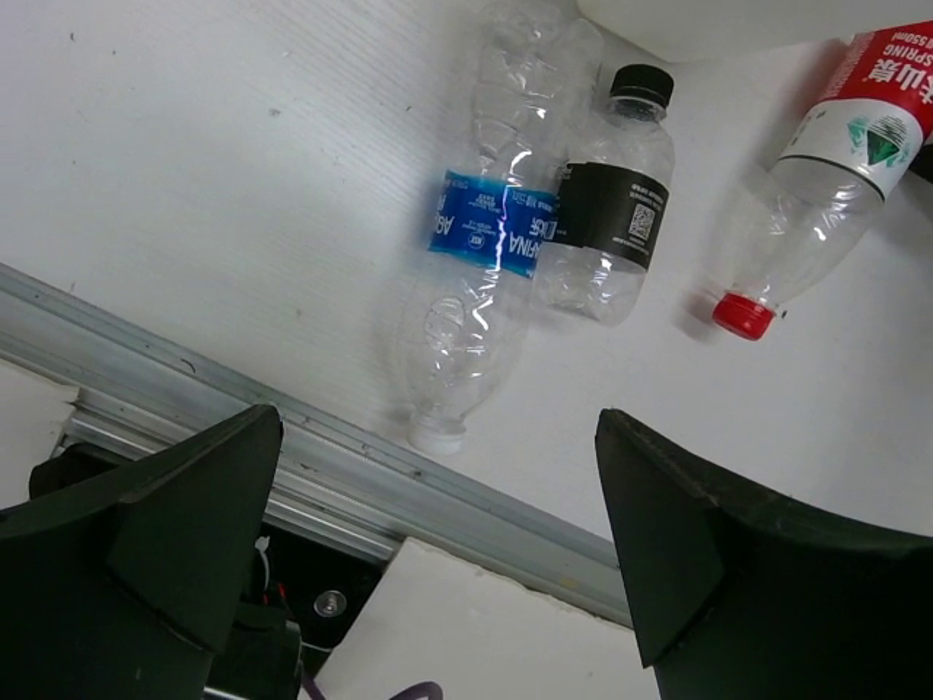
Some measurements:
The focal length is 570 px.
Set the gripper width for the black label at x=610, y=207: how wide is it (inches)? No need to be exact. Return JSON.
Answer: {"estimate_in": 2}
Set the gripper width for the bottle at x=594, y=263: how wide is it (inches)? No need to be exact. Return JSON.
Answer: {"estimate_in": 2}
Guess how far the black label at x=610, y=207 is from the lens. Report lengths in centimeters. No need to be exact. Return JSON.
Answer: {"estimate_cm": 28}
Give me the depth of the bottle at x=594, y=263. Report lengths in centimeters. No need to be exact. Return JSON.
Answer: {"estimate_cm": 29}
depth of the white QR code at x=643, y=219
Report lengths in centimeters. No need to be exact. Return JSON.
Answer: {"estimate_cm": 29}
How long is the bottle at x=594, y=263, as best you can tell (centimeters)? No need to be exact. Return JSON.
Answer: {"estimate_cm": 13}
